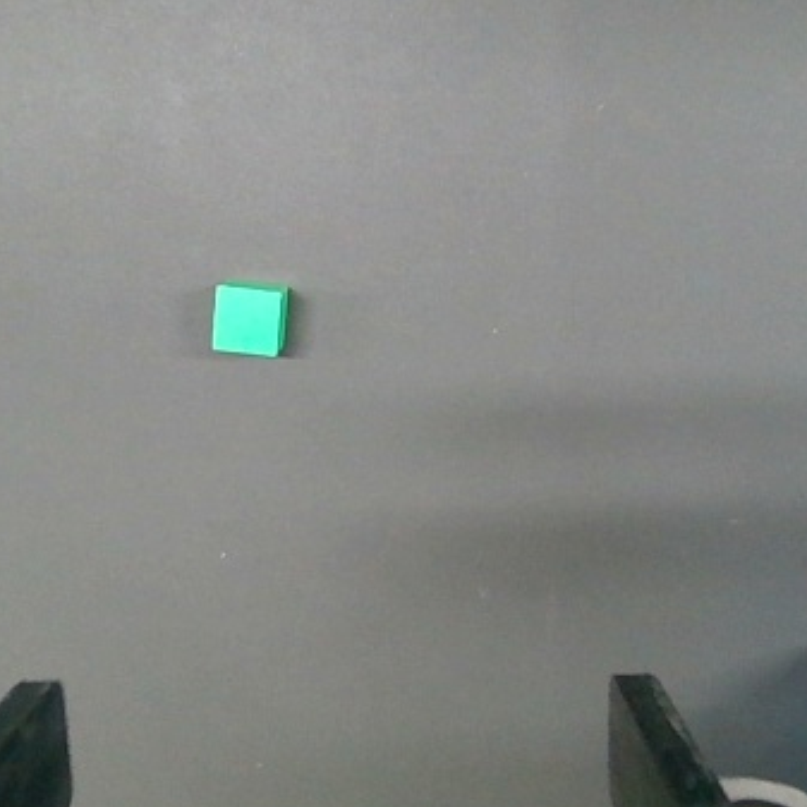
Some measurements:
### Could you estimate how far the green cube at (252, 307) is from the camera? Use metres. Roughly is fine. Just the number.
0.52

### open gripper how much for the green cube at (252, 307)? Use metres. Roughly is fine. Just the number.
0.04

